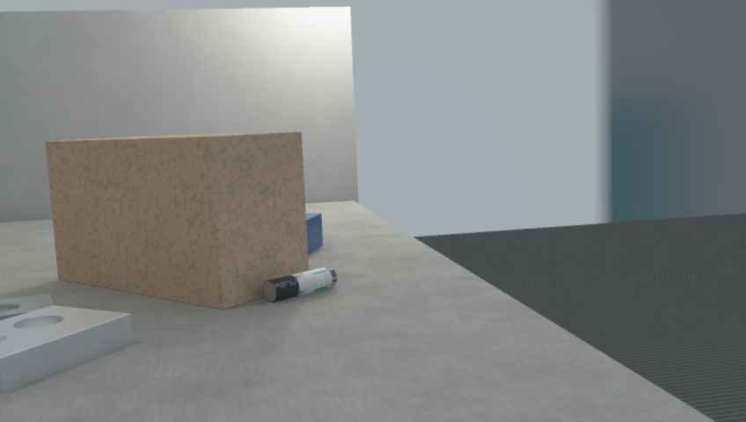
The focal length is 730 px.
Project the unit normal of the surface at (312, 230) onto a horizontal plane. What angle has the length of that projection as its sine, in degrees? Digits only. 90
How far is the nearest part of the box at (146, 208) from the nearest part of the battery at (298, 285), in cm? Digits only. 0.7
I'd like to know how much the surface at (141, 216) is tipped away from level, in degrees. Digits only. 90
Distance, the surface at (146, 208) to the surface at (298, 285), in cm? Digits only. 14.3
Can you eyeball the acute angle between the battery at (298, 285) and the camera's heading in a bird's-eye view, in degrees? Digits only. 44
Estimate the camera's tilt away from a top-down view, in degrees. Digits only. 83
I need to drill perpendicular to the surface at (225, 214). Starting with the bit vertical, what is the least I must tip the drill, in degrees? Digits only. 90
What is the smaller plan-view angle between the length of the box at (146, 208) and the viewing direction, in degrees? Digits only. 52
